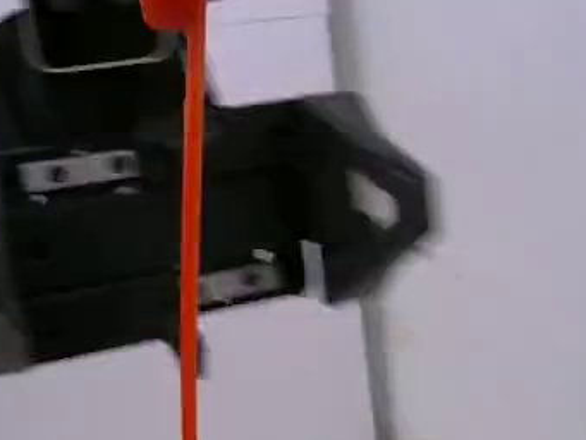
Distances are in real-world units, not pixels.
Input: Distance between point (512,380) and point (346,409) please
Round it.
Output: approx. 29 cm
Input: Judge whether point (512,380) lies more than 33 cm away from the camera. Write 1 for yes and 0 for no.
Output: 1
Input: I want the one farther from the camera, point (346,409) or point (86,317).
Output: point (346,409)
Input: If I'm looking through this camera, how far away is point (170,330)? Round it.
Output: approx. 21 cm
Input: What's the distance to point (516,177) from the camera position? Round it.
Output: approx. 69 cm
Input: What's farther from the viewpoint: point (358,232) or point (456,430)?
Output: point (456,430)
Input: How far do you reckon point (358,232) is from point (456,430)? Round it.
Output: approx. 69 cm
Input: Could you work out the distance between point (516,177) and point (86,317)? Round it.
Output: approx. 56 cm
